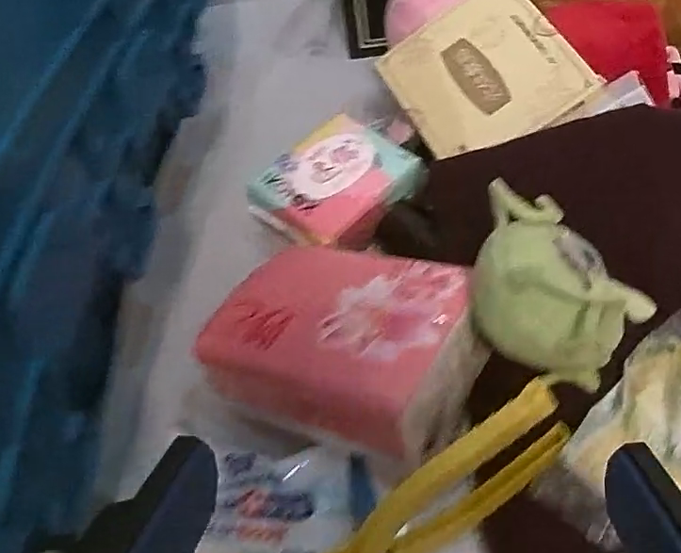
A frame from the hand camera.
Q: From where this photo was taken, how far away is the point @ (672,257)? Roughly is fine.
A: 22 cm
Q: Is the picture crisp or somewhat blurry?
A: Somewhat blurry
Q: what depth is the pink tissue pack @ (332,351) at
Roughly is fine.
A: 23 cm
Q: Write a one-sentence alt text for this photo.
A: A cluttered surface holds soft packs, a green plush-like toy, a cream box and other items beside blue fabric.
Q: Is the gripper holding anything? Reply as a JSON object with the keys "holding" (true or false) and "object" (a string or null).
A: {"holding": false, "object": null}
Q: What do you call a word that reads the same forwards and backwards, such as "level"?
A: A palindrome
